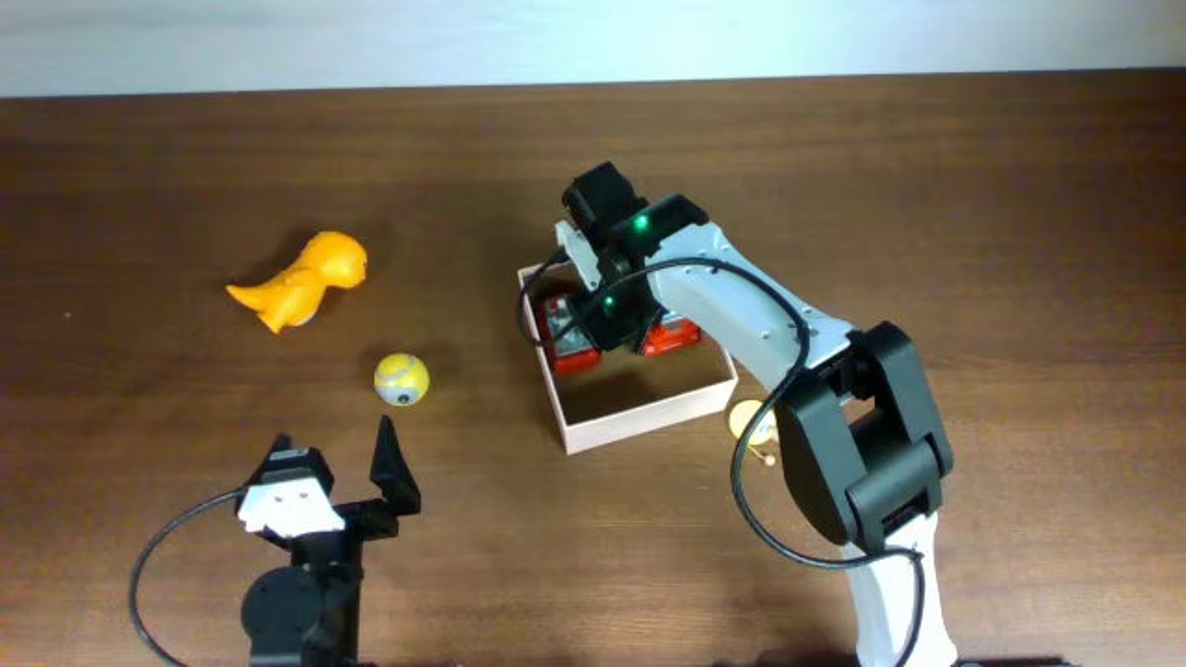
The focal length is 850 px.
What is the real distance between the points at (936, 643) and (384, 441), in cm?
47.4
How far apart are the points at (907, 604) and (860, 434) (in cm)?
14.6
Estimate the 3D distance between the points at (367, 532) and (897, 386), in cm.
45.5
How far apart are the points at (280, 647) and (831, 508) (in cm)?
38.1
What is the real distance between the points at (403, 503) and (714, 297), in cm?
33.2
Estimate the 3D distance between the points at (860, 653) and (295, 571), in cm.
44.8
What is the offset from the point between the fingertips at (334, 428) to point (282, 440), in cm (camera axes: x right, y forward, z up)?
-4.6, -0.3, -1.0
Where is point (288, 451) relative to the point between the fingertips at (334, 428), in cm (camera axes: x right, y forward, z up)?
-4.3, 0.3, -2.1
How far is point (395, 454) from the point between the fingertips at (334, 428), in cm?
6.4
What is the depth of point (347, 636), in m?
0.660
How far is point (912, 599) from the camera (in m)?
0.605
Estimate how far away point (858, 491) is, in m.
0.532
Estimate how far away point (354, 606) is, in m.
0.679
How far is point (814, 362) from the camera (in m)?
0.531
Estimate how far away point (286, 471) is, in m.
0.768
